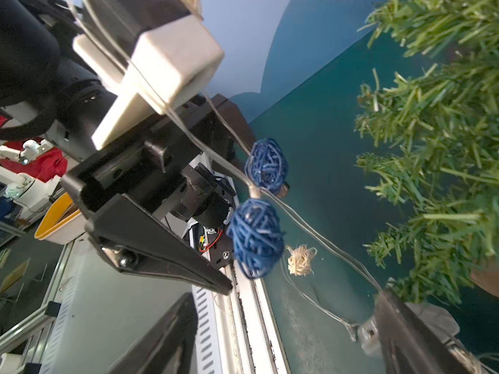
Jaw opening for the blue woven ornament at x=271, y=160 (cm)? 2.6 cm
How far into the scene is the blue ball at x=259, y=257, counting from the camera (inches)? 4.6 in
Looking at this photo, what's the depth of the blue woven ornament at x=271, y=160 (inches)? 6.1 in
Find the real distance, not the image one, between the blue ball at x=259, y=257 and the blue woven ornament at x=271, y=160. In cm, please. 5.8 cm
